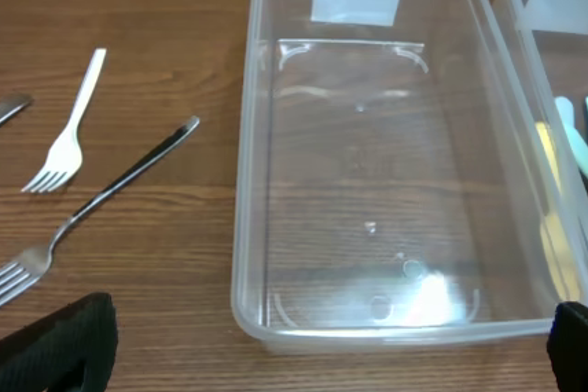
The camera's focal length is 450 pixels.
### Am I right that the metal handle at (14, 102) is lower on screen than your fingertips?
No.

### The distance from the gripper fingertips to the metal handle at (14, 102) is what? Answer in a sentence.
The gap between the jaw tips and the metal handle at (14, 102) is about 39.5 cm.

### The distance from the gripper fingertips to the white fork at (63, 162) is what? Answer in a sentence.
The gap between the jaw tips and the white fork at (63, 162) is about 32.9 cm.

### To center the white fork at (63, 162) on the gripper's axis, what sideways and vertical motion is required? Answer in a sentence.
To center the white fork at (63, 162) on the tool axis, the gripper moves 21.2 cm left and 8.4 cm down.

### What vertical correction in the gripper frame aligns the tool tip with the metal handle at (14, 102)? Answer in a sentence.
The TCP, moving up or down in the tool frame to center on the metal handle at (14, 102), needs to go 5.0 cm down.

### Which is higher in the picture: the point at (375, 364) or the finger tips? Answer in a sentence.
The finger tips are higher in the picture.

